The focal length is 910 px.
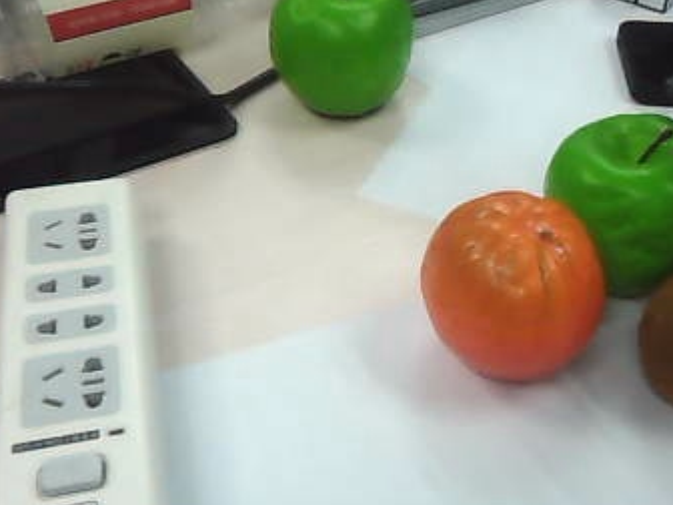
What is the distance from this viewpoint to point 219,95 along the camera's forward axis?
1.746 ft

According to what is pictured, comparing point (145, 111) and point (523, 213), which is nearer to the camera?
point (523, 213)

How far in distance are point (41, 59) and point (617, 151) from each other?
32.3cm

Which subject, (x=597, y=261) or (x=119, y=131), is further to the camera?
(x=119, y=131)

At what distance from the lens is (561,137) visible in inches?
20.36

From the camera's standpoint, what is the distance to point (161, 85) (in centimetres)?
53.7

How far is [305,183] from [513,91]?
0.496ft

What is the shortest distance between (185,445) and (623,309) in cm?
20.8

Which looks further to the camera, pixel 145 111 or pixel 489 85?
pixel 489 85

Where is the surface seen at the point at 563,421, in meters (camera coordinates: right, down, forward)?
(0.095, 0.071, 0.372)

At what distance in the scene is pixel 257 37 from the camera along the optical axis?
1.956 ft

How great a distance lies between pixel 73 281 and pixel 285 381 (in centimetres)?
9.7

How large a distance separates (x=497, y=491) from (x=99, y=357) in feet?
0.535

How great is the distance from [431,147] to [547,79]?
10.3cm

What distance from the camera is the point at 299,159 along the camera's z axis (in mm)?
505

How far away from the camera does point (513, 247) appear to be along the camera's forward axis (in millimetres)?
345

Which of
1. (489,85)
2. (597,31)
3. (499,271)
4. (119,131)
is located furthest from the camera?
(597,31)

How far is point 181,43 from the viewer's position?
1.872 feet

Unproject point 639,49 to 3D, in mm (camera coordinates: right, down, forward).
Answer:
(189, -127, 562)

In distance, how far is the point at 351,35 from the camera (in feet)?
1.597

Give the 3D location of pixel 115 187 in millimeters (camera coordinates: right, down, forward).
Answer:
(-102, -30, 433)

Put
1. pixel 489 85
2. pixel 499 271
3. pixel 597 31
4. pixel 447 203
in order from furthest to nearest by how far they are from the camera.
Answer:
pixel 597 31 > pixel 489 85 > pixel 447 203 > pixel 499 271

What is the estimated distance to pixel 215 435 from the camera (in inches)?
14.63
